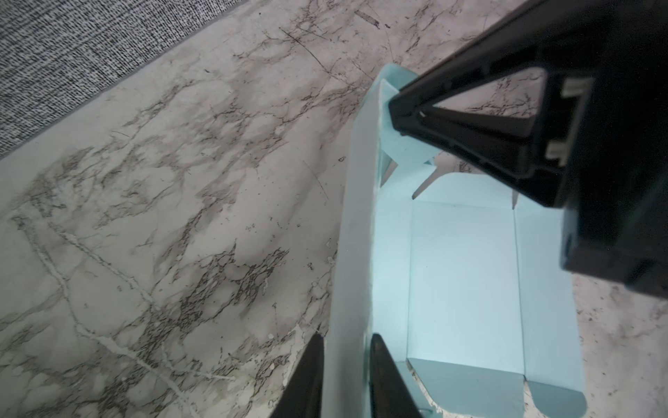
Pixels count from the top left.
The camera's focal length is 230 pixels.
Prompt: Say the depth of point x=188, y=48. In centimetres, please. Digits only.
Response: 32.2

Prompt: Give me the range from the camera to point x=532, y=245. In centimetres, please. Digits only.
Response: 21.6

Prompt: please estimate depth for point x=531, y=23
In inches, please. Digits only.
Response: 2.7

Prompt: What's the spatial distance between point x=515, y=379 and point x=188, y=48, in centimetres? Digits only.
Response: 51.0

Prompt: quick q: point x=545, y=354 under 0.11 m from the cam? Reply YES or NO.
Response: NO

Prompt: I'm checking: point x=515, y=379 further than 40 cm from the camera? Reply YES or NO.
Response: NO

